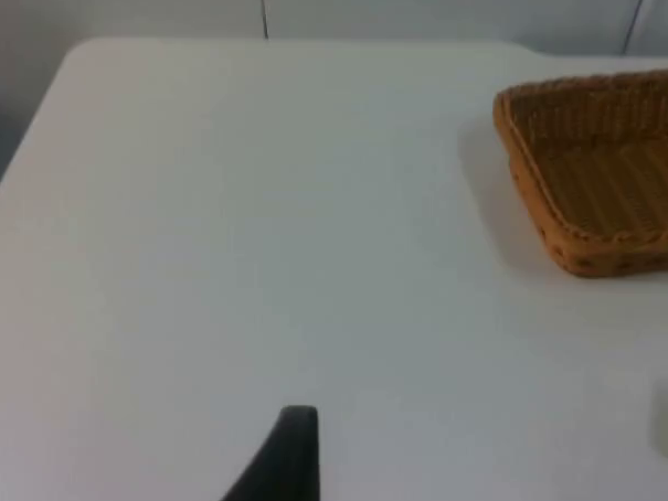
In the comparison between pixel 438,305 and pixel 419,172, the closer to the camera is pixel 438,305.
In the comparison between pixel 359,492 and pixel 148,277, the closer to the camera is pixel 359,492.
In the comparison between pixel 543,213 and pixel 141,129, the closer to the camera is pixel 543,213.
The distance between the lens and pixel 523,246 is 549 mm.
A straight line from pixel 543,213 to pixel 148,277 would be 301 mm long.
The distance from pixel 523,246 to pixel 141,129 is 370 mm.
